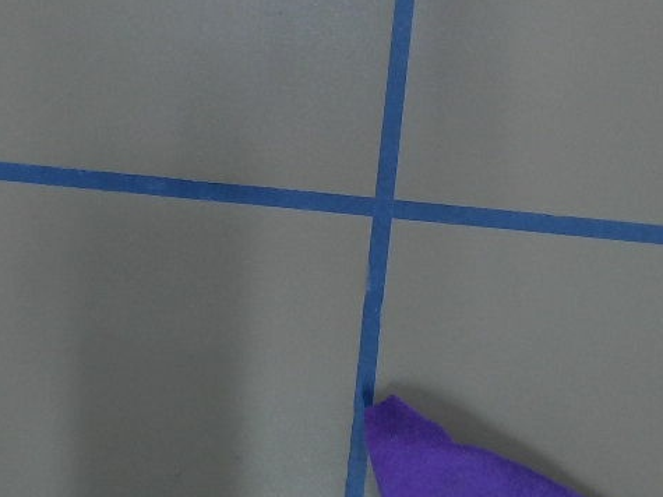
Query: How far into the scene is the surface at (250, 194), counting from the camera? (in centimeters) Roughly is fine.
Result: 34 cm
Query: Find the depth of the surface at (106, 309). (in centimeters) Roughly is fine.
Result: 34 cm
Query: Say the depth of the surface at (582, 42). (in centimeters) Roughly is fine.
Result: 35 cm
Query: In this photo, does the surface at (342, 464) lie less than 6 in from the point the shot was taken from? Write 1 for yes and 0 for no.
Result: 0
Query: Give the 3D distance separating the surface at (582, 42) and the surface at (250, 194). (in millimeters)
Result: 193 mm
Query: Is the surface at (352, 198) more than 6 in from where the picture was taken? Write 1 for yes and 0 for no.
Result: 1
